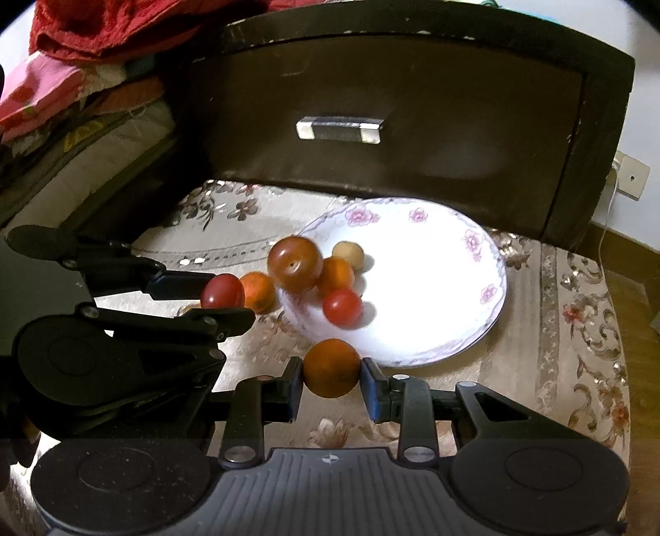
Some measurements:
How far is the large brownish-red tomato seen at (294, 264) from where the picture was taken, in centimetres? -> ~20.6 cm
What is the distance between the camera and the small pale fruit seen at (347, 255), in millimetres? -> ~250 mm
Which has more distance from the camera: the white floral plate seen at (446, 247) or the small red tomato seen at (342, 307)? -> the white floral plate
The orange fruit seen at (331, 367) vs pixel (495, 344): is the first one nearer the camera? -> yes
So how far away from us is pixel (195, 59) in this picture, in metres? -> ~0.267 m
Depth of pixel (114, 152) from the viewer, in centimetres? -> ~30.1 cm
